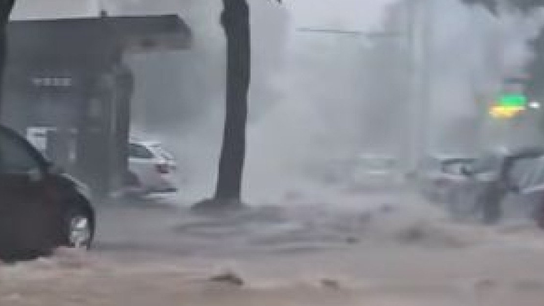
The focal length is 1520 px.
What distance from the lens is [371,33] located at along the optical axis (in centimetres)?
4786

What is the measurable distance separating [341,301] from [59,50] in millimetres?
16125

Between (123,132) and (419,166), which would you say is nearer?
(123,132)

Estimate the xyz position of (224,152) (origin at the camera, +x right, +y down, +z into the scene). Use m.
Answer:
(-0.84, 0.00, 27.04)

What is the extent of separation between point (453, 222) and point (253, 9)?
1369 inches

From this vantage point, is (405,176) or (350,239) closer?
(350,239)

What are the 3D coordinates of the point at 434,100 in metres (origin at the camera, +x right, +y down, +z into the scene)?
(5.57, -1.82, 52.48)

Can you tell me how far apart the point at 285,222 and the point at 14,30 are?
288 inches

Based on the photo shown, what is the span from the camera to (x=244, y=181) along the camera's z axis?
43449 mm

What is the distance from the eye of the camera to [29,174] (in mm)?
12920

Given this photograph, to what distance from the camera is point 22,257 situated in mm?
12774

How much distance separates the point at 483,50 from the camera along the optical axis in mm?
47747

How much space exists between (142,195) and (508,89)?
756 centimetres

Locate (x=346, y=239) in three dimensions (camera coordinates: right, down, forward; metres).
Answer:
(0.91, 1.06, 18.66)

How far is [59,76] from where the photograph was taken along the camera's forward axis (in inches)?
1046

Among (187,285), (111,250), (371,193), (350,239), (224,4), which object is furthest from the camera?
(371,193)

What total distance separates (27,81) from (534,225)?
11837 mm

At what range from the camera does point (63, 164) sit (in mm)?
26304

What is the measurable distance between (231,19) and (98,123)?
298 cm

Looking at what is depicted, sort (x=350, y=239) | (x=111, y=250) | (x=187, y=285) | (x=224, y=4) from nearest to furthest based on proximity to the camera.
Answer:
(x=187, y=285) < (x=111, y=250) < (x=350, y=239) < (x=224, y=4)

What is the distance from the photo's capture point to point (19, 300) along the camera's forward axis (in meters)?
10.2

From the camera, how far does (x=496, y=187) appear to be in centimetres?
2072
